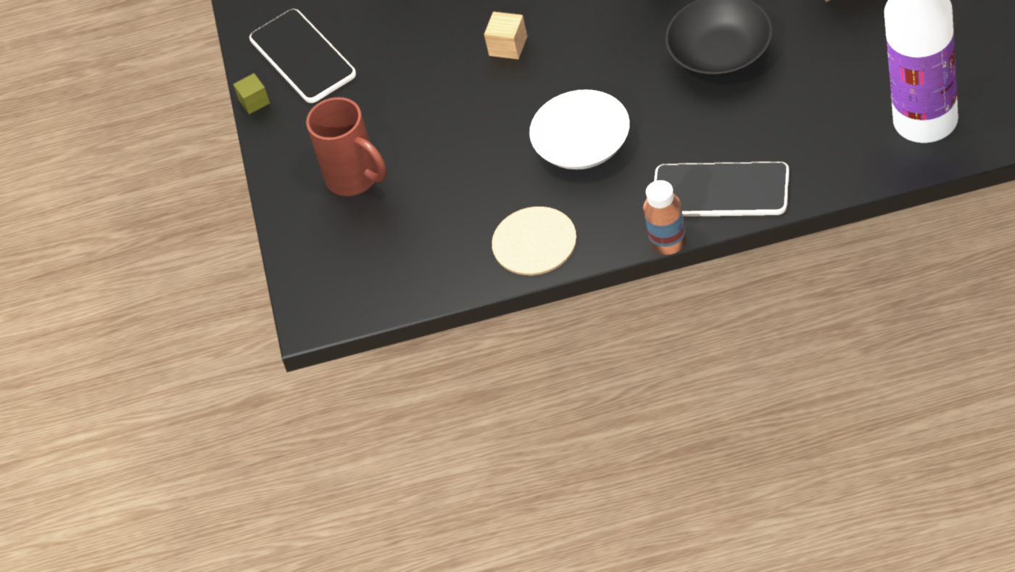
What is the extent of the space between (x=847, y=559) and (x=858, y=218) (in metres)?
0.66

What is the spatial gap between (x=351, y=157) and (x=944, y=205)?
3.672 ft

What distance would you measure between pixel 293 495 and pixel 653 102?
35.48 inches

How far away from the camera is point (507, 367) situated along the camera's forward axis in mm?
4138

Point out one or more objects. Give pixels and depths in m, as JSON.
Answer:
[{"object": "bottle", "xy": [664, 218], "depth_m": 3.299}, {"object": "bowl", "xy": [579, 129], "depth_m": 3.484}]

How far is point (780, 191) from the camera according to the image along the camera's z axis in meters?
3.37

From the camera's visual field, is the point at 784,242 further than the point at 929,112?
Yes

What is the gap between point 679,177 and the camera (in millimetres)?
3407

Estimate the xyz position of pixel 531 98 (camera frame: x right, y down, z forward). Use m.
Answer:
(0.029, -0.230, 3.533)

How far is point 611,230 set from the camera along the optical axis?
338.5cm

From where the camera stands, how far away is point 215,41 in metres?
4.63

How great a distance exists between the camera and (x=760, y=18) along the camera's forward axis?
352.3 centimetres

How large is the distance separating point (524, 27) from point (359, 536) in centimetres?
81.9

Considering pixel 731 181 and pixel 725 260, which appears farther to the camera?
pixel 725 260

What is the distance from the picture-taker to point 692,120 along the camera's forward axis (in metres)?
3.47

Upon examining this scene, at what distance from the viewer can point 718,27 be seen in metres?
3.55

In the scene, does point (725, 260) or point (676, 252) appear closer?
point (676, 252)

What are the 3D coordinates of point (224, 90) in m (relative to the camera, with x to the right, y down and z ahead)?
(-0.448, -0.309, 4.563)
